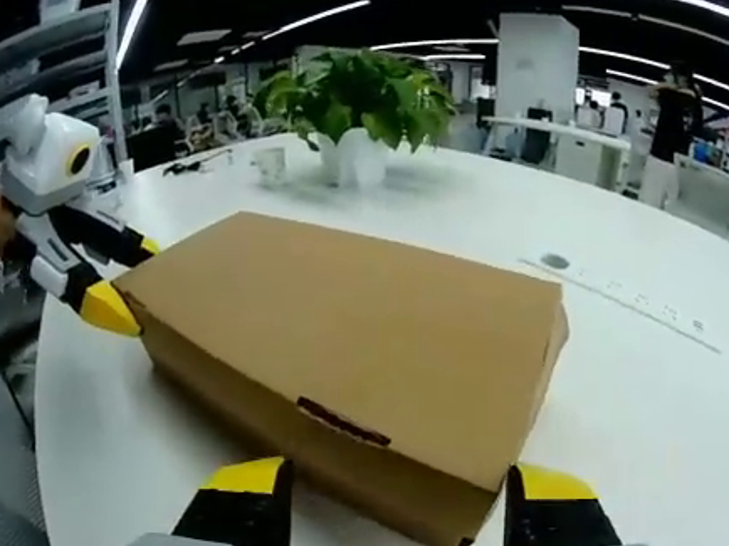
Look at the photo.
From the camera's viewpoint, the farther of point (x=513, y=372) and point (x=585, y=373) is point (x=585, y=373).
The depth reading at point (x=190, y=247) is 269 mm.
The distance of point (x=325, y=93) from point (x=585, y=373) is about 586 mm.
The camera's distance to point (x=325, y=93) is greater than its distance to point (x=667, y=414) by 388 mm.
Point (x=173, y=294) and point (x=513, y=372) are 203 mm apart.
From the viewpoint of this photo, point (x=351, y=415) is 122 mm away.
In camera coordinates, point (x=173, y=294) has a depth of 209 mm.
